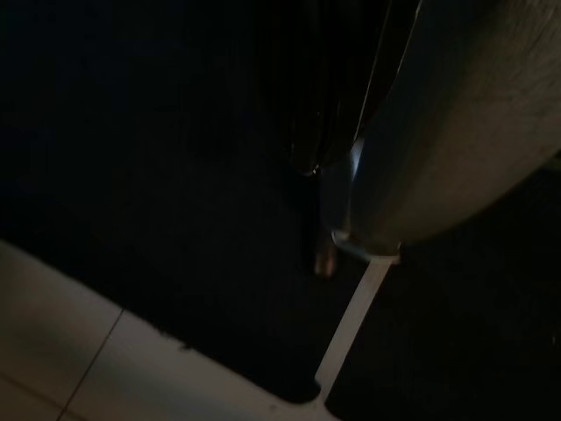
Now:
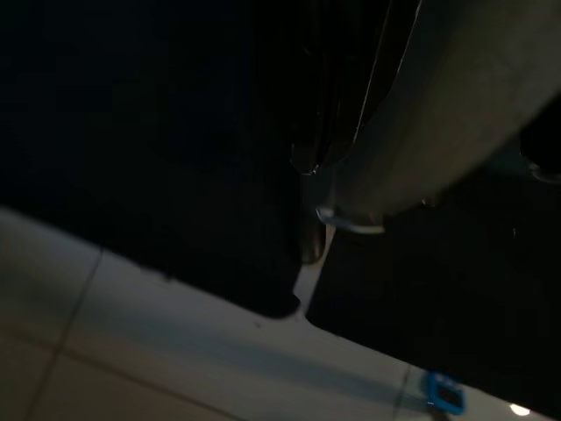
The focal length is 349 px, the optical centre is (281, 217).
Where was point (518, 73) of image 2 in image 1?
on the gripper
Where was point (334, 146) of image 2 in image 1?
on the gripper
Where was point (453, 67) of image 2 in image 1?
on the gripper
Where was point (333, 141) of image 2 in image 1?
on the gripper
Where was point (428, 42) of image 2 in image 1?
on the gripper
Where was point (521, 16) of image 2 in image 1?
on the gripper
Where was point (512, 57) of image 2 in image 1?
on the gripper
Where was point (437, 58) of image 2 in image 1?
on the gripper
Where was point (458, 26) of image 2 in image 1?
on the gripper
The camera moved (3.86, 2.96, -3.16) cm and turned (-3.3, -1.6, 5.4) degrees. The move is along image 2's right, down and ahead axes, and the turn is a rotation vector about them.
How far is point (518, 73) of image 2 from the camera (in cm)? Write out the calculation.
Match in image 1: it moves with the camera, so can't triangulate
Depth by eye ≈ 6.3 cm
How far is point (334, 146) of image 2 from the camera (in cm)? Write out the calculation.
Match in image 1: it moves with the camera, so can't triangulate
Depth by eye ≈ 8.5 cm
